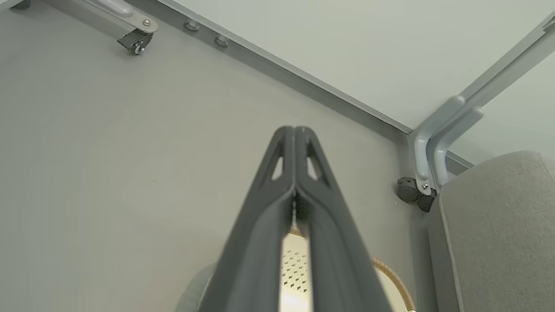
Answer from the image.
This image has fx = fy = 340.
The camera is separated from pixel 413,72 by 81 centimeters.
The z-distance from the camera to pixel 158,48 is 77 centimeters.
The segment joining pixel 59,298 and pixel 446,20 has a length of 85 centimeters.
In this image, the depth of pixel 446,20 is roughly 70 centimeters.
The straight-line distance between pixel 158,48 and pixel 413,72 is 62 centimeters.
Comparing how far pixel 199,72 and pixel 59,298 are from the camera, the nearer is pixel 59,298.
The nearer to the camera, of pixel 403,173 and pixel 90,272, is pixel 90,272.
